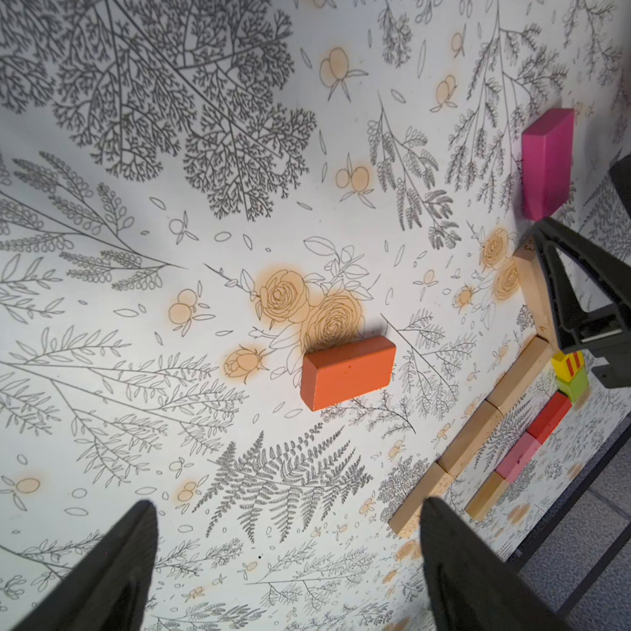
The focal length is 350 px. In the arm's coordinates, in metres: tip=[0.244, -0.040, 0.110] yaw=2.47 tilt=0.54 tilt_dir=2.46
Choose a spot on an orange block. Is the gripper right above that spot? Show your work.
Orange block: pixel (347, 371)
Spot straight below the gripper: (181, 346)
Error right in the image ≈ 0.088 m
Error up in the image ≈ -0.035 m
Image right, in the arm's axes = (cos(yaw), sin(yaw)) = (cos(2.47), sin(2.47)) = (-0.783, 0.622)
Image up, in the arm's axes = (-sin(yaw), cos(yaw)) = (-0.622, -0.783)
Move = error right * image right + error up * image up = 0.088 * (-0.783, 0.622) + (-0.035) * (-0.622, -0.783) = (-0.047, 0.082) m
Goal = tip + move = (0.244, -0.040) + (-0.047, 0.082) = (0.197, 0.042) m
Distance to move = sqrt((-0.047)^2 + 0.082^2) = 0.095 m
Lined up (within 0.02 m)? 0.095 >= 0.02, so no
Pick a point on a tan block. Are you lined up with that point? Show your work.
Tan block: pixel (434, 482)
Spot straight below the gripper: (181, 346)
Error right in the image ≈ 0.210 m
Error up in the image ≈ -0.203 m
Image right, in the arm's axes = (cos(yaw), sin(yaw)) = (cos(2.47), sin(2.47)) = (-0.783, 0.622)
Image up, in the arm's axes = (-sin(yaw), cos(yaw)) = (-0.622, -0.783)
Move = error right * image right + error up * image up = 0.210 * (-0.783, 0.622) + (-0.203) * (-0.622, -0.783) = (-0.038, 0.290) m
Goal = tip + move = (0.244, -0.040) + (-0.038, 0.290) = (0.206, 0.250) m
Distance to move = sqrt((-0.038)^2 + 0.290^2) = 0.292 m
Lined up (within 0.02 m)? 0.292 >= 0.02, so no
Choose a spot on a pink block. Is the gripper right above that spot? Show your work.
Pink block: pixel (547, 141)
Spot straight below the gripper: (181, 346)
Error right in the image ≈ 0.223 m
Error up in the image ≈ 0.076 m
Image right, in the arm's axes = (cos(yaw), sin(yaw)) = (cos(2.47), sin(2.47)) = (-0.783, 0.622)
Image up, in the arm's axes = (-sin(yaw), cos(yaw)) = (-0.622, -0.783)
Move = error right * image right + error up * image up = 0.223 * (-0.783, 0.622) + 0.076 * (-0.622, -0.783) = (-0.222, 0.079) m
Goal = tip + move = (0.244, -0.040) + (-0.222, 0.079) = (0.022, 0.039) m
Distance to move = sqrt((-0.222)^2 + 0.079^2) = 0.236 m
Lined up (within 0.02 m)? 0.236 >= 0.02, so no
